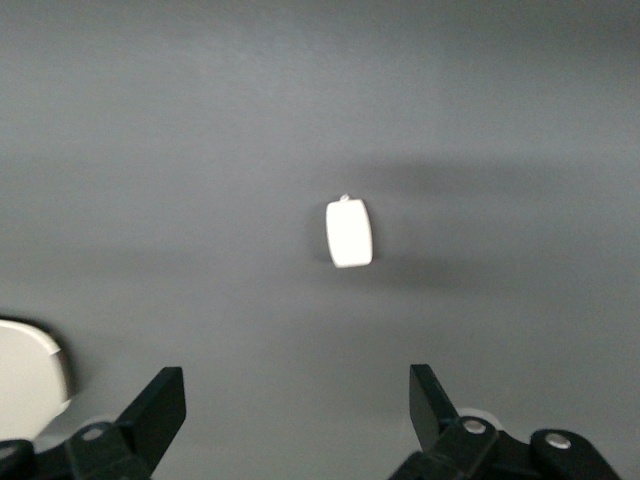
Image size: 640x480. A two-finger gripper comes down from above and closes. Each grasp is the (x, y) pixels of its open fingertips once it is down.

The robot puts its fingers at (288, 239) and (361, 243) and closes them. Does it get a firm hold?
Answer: No

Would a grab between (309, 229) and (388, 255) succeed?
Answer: Yes

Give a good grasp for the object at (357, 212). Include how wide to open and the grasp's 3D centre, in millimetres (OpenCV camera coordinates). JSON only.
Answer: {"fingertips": [[319, 231], [381, 225]], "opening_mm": 60, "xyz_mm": [26, -15, 373]}

